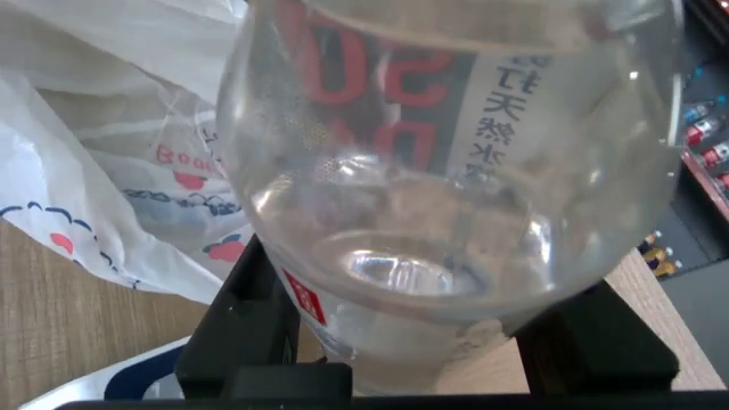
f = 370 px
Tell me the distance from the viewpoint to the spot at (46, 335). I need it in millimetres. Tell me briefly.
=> That's 202 mm.
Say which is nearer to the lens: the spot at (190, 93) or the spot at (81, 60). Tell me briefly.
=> The spot at (81, 60).
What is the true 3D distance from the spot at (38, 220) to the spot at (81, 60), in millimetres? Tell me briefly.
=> Best guess: 168 mm.
